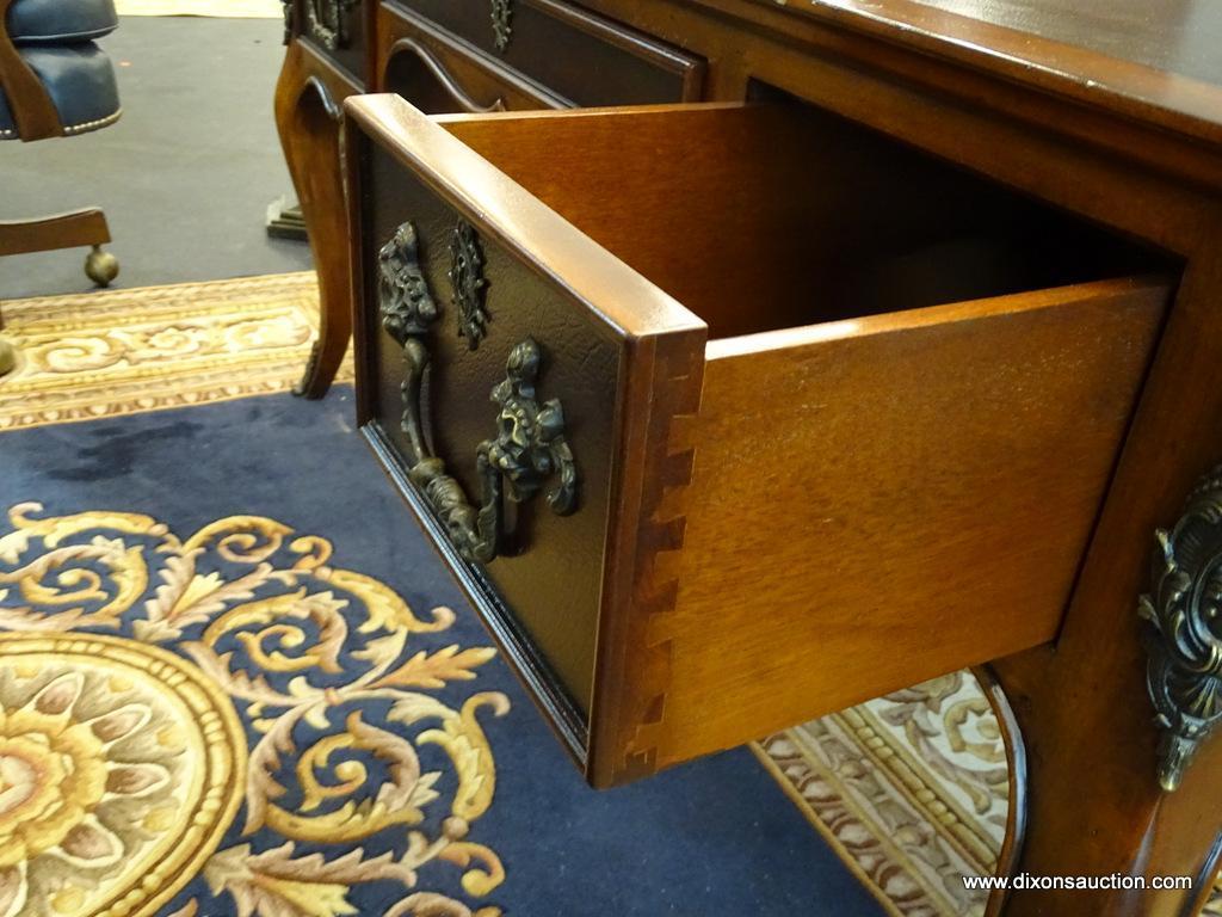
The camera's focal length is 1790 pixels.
**Which is the closer of the two, the dark leather drawer front seen at x=470, y=419 or point x=722, y=283? Format: JSON**
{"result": "dark leather drawer front seen at x=470, y=419"}

**Estimate the real-world distance between the dark leather drawer front seen at x=470, y=419 and the brass drawer hardware seen at x=517, y=418. Measure in cm. Format: JSON**
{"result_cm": 8.6}

**is the brass drawer hardware seen at x=517, y=418 further away than 100 centimeters from cam
Format: JSON**
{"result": false}

**From the camera, how far is point x=1055, y=302? Measure in cm. Format: JSON**
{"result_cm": 64.0}

**Where along the depth axis is point x=1137, y=340, counting from the camera? Measure in cm. Format: JSON**
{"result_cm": 67.4}

**What's the z-distance of point x=751, y=653 from the camera? Measure in cm. Format: JSON**
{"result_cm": 66.5}

**What is the Euclidean distance between point x=722, y=283 and point x=1055, y=302? Measure in cm. Format: JSON**
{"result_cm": 25.1}

